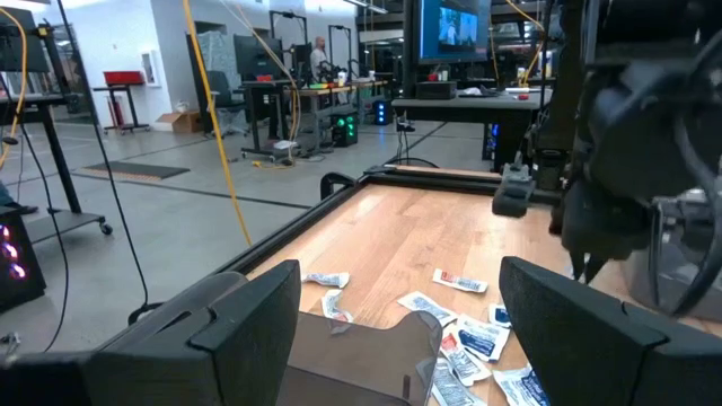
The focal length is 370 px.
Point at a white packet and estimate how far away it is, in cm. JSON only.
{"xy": [417, 302], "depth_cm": 39.7}
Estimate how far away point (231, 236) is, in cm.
255.2
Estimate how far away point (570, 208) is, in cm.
28.6
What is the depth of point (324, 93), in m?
4.43
